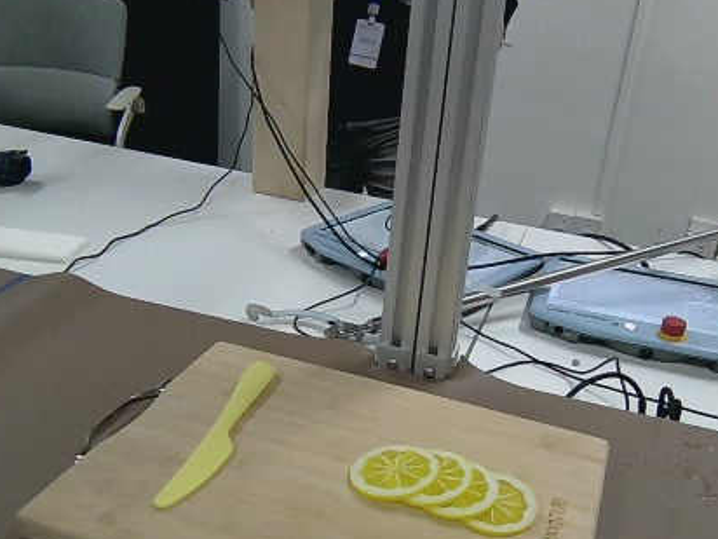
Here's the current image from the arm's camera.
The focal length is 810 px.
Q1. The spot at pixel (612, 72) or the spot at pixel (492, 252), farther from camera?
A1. spot at pixel (612, 72)

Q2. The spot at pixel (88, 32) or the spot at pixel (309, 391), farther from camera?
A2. spot at pixel (88, 32)

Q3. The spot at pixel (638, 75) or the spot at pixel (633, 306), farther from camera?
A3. spot at pixel (638, 75)

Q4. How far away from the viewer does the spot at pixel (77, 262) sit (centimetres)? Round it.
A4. 110

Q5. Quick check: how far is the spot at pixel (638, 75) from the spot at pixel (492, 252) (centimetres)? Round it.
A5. 146

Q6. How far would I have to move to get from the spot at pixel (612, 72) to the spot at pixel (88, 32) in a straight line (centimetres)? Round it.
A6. 158

